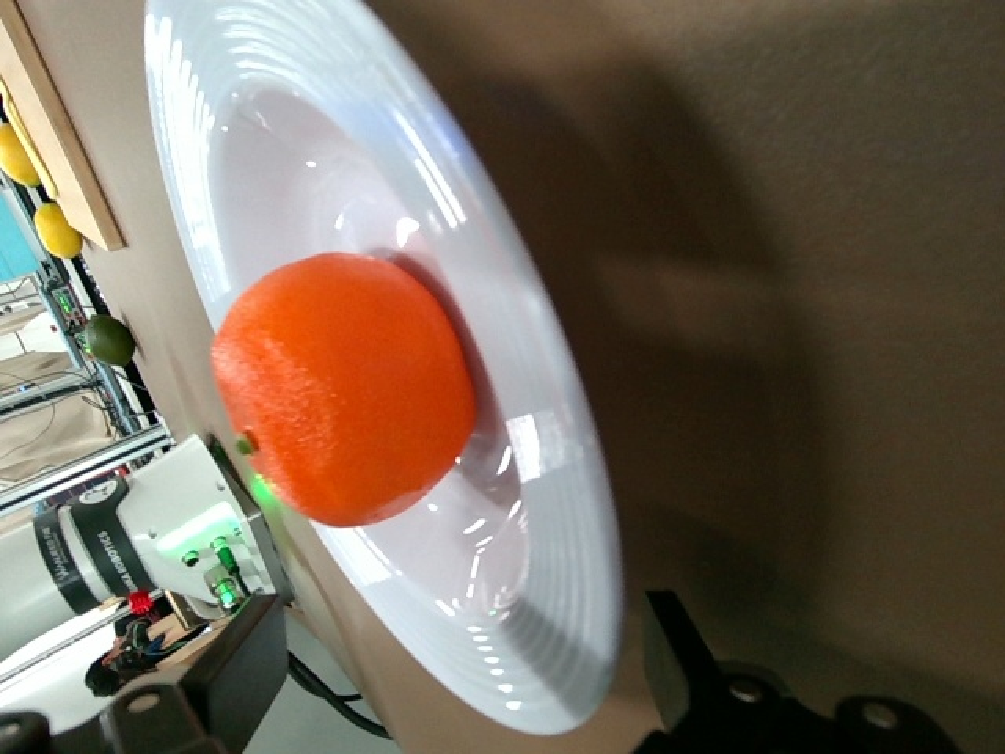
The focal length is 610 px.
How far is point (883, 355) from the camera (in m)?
0.087
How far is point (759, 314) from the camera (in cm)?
10.0
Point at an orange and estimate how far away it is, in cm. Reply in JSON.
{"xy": [343, 380], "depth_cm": 14.0}
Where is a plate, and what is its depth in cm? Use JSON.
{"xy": [308, 142], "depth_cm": 15.7}
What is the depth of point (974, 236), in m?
0.073
